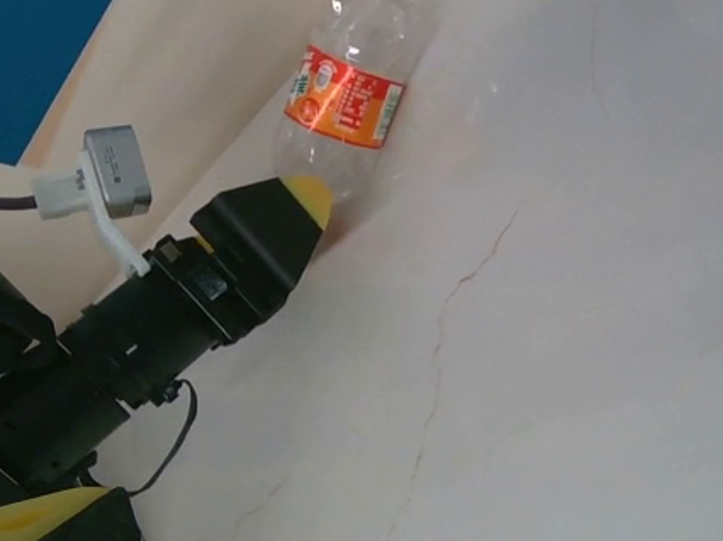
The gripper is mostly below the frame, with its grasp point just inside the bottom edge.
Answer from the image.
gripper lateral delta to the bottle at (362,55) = 6.0 centimeters left
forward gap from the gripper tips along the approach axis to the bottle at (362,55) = 36.0 centimeters
